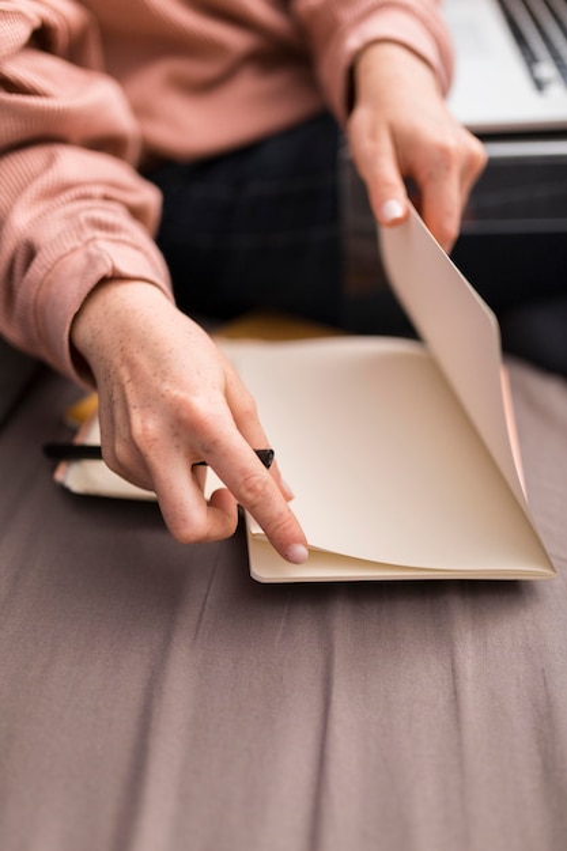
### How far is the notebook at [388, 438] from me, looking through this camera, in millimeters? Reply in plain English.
The notebook at [388, 438] appears at a camera distance of 656 millimeters.

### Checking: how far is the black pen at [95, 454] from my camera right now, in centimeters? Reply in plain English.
Seen from the camera, the black pen at [95, 454] lies at a depth of 65.3 centimeters.

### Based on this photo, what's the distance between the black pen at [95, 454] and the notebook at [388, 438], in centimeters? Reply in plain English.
Measured point to point, the black pen at [95, 454] and the notebook at [388, 438] are 16.1 centimeters apart.

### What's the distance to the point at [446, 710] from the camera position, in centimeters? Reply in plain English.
Relative to the camera, the point at [446, 710] sits at a depth of 54.8 centimeters.

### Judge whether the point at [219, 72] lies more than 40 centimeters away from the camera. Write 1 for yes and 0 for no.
1

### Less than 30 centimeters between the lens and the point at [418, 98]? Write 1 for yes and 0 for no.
0

